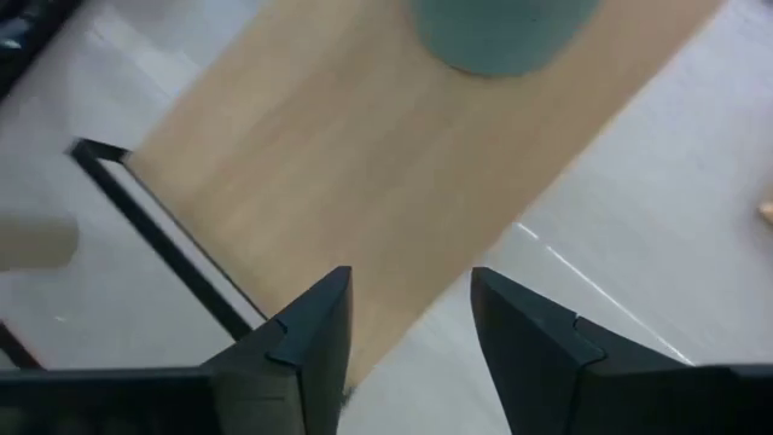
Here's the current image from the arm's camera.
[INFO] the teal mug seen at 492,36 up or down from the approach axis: Up
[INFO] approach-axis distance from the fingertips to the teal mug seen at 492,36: 9.3 centimeters
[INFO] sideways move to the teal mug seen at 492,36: Right: 3.6 centimeters
